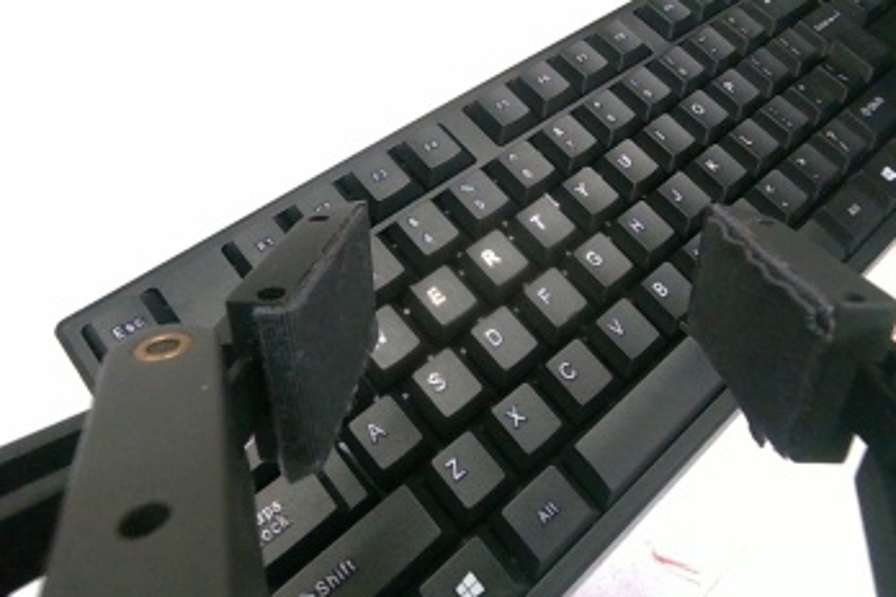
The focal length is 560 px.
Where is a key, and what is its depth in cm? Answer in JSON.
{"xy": [547, 515], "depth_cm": 13.0}
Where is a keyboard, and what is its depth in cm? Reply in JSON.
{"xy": [799, 104], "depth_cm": 19.8}
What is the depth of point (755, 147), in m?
0.185
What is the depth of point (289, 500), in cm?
12.3
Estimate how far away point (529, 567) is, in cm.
12.6
